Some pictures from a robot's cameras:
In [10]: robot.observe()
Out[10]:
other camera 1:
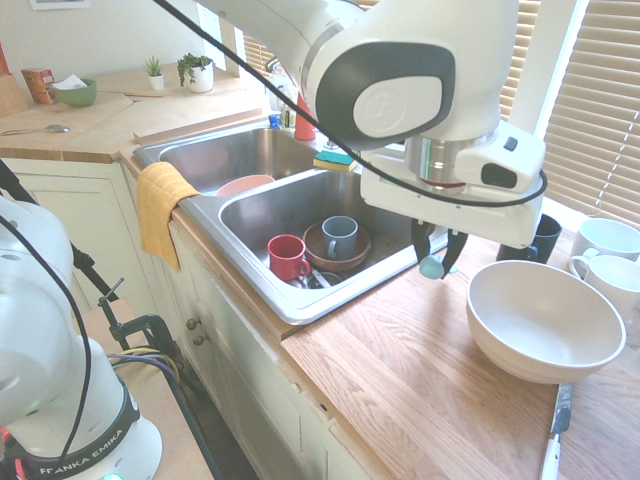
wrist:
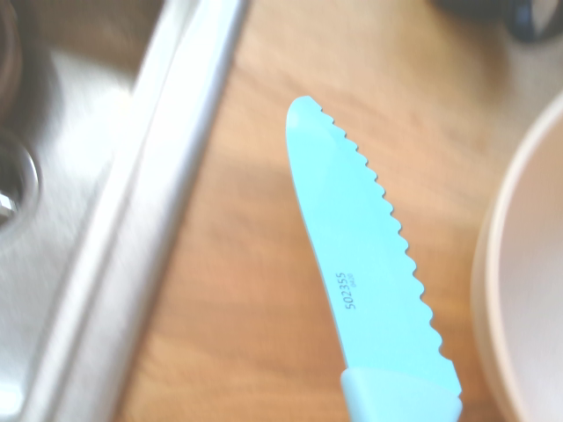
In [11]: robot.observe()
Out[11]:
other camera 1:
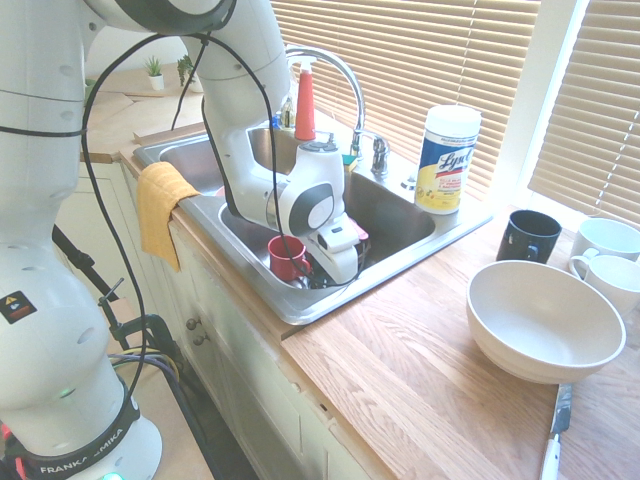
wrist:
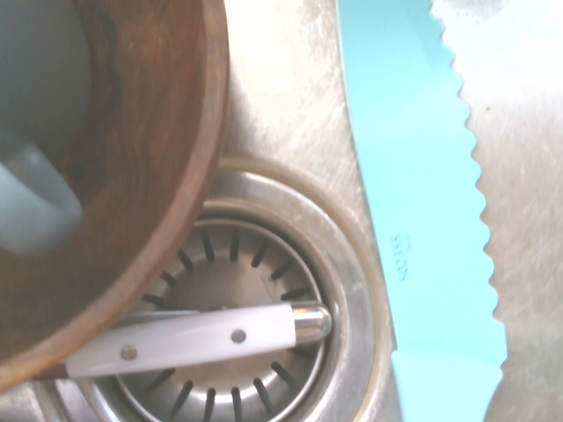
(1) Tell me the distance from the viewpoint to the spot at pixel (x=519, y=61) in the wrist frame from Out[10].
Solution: ~0.313 metres
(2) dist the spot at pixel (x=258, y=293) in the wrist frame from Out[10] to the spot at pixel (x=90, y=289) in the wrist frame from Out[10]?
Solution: ~0.084 metres
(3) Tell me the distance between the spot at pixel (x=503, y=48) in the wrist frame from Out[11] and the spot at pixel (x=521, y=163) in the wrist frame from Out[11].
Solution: ~0.041 metres
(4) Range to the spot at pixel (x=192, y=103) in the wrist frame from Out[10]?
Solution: ~0.287 metres
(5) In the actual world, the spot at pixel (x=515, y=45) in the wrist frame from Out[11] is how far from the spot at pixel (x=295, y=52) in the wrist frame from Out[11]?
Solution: ~0.078 metres
